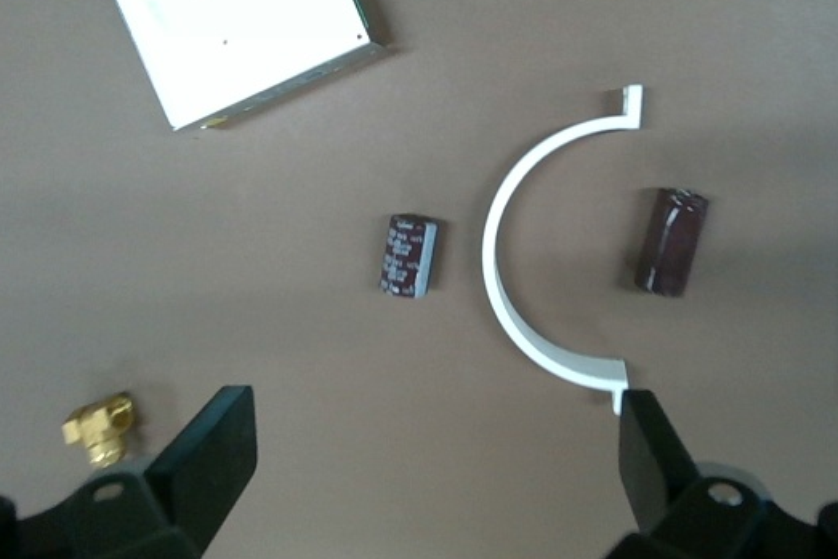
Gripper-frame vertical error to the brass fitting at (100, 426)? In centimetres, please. 11.8 down
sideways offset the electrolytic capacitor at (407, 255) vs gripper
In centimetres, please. 3.1 left
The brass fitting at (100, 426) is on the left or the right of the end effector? left
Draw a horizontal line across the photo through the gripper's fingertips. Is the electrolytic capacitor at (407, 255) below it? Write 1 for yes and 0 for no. 0
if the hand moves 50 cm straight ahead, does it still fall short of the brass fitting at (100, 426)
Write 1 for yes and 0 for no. 0
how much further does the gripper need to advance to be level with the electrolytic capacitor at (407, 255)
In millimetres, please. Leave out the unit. 209
